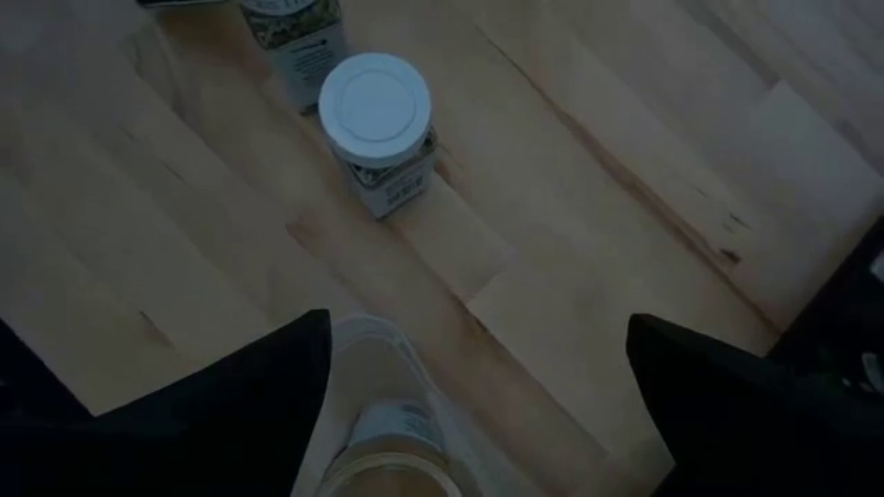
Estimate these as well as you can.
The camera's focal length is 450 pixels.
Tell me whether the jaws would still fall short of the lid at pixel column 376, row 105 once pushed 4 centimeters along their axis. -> yep
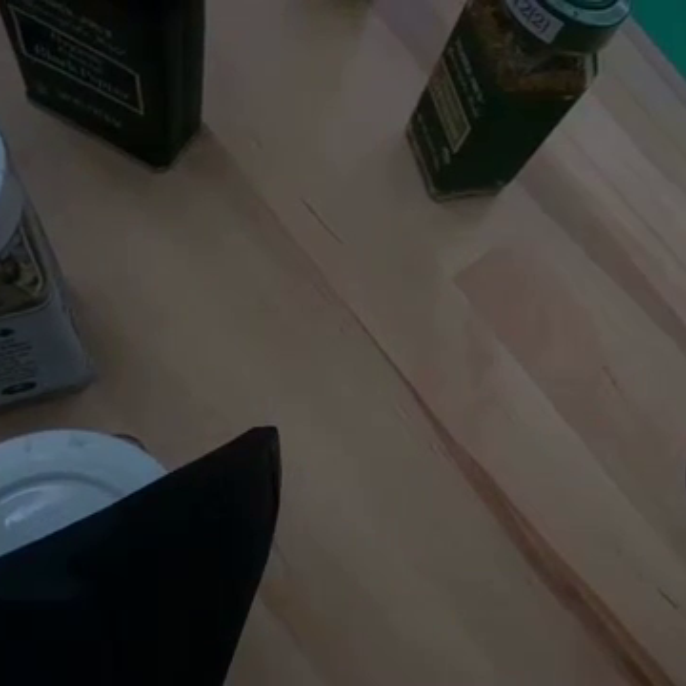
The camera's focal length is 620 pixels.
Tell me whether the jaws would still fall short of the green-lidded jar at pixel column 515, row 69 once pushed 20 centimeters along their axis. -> nope
